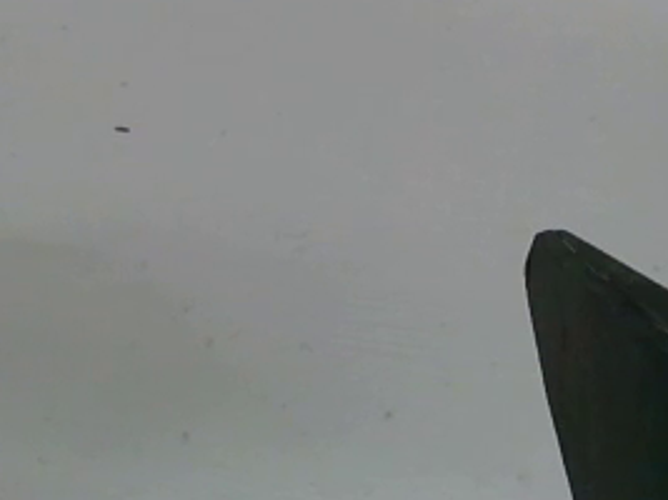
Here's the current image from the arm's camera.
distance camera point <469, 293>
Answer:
0.471 m.
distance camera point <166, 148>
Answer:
0.497 m.
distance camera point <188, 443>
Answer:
0.421 m.
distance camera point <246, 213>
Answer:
0.482 m.
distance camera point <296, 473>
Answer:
0.420 m.
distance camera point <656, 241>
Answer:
0.497 m.
